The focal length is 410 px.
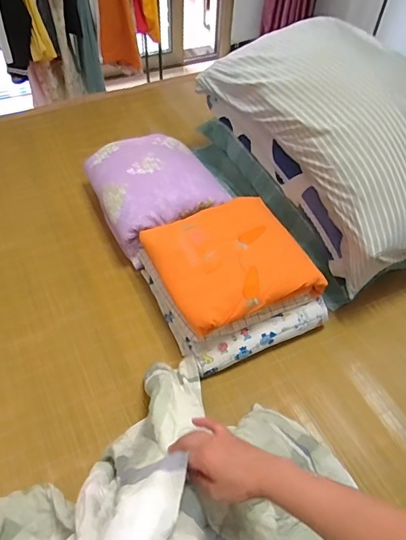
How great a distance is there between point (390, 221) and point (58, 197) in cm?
91.1

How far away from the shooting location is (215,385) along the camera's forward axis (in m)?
0.892

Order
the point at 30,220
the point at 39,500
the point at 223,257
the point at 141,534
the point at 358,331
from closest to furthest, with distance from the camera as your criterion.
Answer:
the point at 141,534 → the point at 39,500 → the point at 223,257 → the point at 358,331 → the point at 30,220

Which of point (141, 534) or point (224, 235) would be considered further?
point (224, 235)

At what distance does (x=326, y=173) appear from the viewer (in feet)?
2.941

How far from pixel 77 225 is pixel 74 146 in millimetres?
388

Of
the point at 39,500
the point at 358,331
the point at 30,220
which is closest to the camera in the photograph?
the point at 39,500

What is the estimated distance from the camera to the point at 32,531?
0.672 meters

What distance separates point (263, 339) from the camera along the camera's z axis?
91.1 centimetres

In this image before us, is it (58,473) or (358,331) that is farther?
(358,331)

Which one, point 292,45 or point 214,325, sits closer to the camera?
point 214,325

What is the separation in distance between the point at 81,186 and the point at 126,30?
38.84 inches

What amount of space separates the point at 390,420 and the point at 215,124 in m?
0.950

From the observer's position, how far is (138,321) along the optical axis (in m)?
0.975

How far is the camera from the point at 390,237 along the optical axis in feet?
2.894

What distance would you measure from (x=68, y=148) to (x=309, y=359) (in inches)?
40.95

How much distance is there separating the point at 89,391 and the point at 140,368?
118 mm

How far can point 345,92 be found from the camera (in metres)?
0.937

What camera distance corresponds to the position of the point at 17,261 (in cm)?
107.8

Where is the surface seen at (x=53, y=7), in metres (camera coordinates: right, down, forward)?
(-0.594, -1.036, 1.719)

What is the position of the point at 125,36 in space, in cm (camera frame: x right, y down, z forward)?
(-33.9, -101.7, 189.0)

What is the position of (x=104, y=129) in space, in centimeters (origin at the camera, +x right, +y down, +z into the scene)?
(-34.9, -49.5, 150.0)

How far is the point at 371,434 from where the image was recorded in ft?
2.709
